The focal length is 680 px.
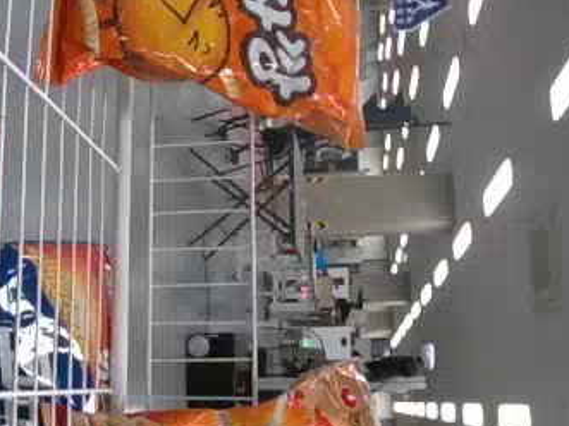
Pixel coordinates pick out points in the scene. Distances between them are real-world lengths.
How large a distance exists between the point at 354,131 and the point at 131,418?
24.8 centimetres

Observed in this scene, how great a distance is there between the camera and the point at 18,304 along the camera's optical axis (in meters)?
0.412

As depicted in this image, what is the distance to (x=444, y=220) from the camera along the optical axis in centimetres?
632.7

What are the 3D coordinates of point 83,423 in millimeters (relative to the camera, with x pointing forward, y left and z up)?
(391, 120, -126)

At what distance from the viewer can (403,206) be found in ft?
20.919

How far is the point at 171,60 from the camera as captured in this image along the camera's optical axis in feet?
1.375

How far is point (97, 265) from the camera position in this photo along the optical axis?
47.2cm

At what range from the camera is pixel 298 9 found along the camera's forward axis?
0.471 meters

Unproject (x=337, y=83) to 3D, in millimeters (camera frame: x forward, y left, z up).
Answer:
(479, -36, 89)

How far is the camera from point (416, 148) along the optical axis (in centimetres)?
671.0

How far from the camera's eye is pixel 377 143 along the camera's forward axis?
22.444ft

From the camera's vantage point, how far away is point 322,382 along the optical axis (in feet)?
1.439

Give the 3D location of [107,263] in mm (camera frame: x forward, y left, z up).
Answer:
(484, 128, -37)

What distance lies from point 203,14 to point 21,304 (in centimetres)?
21.4
